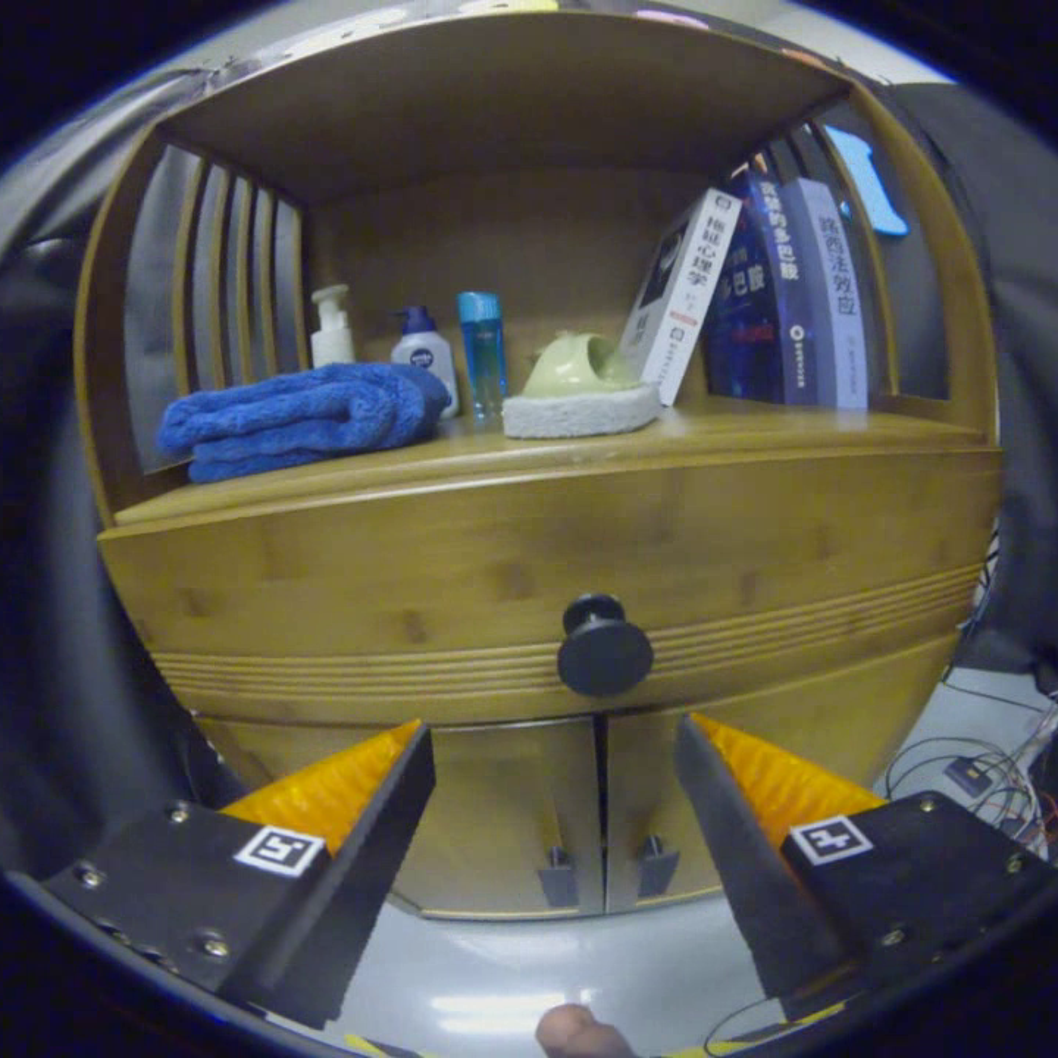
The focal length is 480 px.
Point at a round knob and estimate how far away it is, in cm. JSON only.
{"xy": [606, 656], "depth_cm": 19.0}
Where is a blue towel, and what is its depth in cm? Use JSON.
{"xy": [338, 409], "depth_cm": 23.5}
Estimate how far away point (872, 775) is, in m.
0.316
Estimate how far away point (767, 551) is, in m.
0.212
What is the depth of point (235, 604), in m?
0.202
